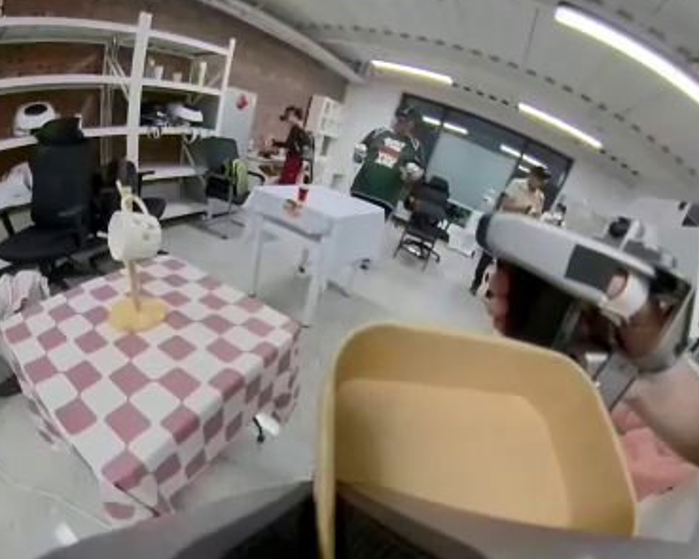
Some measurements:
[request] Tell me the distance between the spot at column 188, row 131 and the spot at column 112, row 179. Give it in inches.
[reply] 40.8 inches.
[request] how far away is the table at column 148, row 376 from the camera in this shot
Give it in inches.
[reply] 19.5 inches.
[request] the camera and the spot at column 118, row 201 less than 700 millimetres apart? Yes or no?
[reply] No.
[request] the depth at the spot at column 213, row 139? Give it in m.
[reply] 2.715 metres.
